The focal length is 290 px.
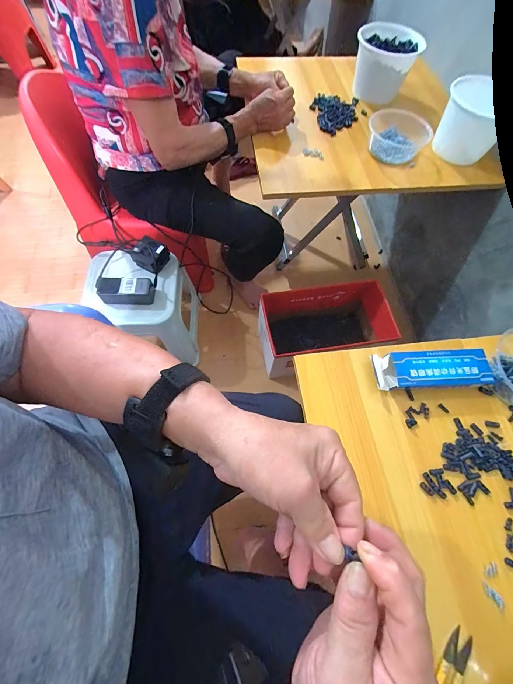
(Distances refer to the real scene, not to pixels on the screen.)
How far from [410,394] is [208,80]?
96.6cm

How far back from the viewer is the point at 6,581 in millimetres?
180

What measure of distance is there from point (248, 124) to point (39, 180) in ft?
4.068

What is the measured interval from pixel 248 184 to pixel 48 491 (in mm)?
1475

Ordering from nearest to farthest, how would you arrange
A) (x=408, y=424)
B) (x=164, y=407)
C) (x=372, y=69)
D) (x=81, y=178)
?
(x=164, y=407), (x=408, y=424), (x=372, y=69), (x=81, y=178)

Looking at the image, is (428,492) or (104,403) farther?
(428,492)

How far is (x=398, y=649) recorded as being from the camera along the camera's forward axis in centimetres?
16.0

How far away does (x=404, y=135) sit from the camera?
27.13 inches

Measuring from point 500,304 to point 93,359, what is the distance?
2.999 feet

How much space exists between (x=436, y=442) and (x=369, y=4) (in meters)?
1.761

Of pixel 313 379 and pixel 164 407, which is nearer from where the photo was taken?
pixel 164 407

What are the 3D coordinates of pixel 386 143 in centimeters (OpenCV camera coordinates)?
(30.9, -47.5, 69.3)

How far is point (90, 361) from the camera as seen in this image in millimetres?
239

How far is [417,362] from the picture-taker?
17.51 inches

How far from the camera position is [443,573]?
1.176 feet

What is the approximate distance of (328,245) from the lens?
4.308ft

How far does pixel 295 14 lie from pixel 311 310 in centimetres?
167.7

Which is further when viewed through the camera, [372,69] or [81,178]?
[81,178]

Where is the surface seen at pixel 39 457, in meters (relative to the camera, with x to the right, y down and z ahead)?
(-0.170, 0.090, 0.227)

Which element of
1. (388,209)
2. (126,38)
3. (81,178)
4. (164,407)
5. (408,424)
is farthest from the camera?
(388,209)

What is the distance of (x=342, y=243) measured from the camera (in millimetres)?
1294

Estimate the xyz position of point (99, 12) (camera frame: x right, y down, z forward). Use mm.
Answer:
(-270, -567, 499)

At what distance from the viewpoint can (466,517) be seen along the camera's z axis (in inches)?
15.11
